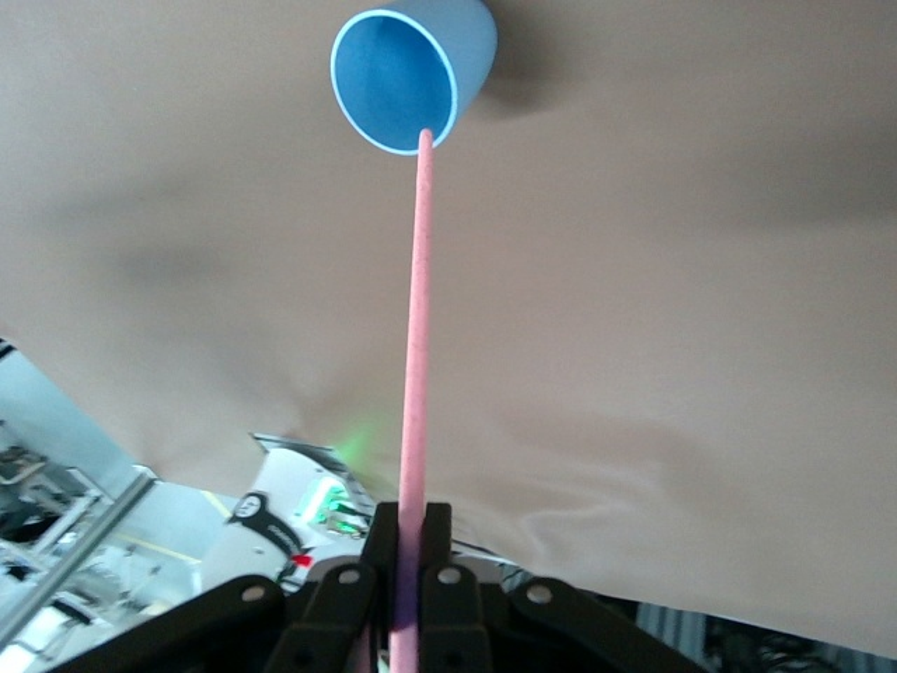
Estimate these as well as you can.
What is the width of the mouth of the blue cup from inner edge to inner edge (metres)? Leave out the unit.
0.070

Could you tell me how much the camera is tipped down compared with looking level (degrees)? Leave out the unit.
41

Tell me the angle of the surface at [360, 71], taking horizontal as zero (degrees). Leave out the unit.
85

